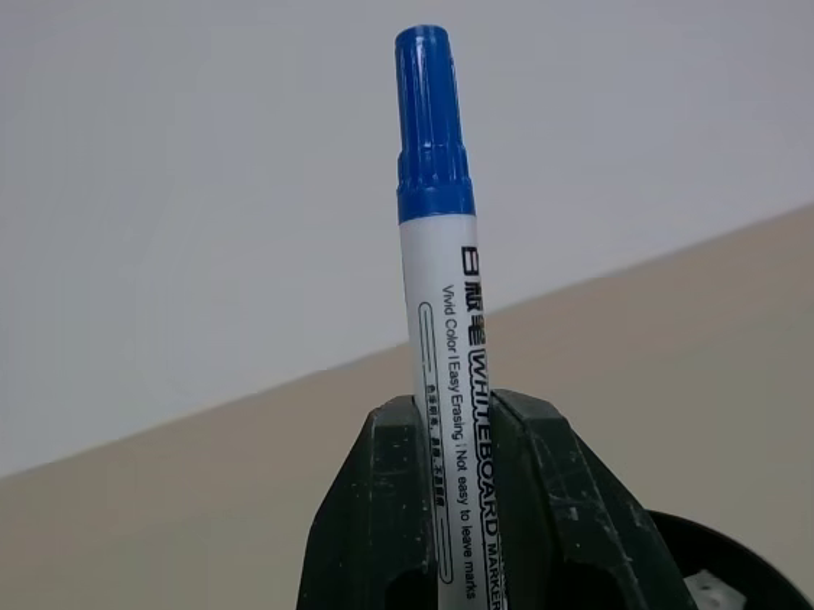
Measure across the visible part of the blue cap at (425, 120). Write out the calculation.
Real span ≈ 3.1 cm
Edge pixels: (414, 28), (437, 214)
Span in the image = √((437 − 414)² + (214 − 28)²) = 187 px
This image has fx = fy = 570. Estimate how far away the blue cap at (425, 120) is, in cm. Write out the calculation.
Depth = focal length × real span / span in the image = 570 × 3.1 / 187 = 9.4 cm
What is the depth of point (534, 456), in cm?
7.5
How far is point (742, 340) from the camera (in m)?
0.410
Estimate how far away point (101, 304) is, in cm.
47.7
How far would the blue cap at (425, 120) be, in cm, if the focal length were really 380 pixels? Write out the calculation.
Depth = focal length × real span / span in the image = 380 × 3.1 / 187 = 6.3 cm
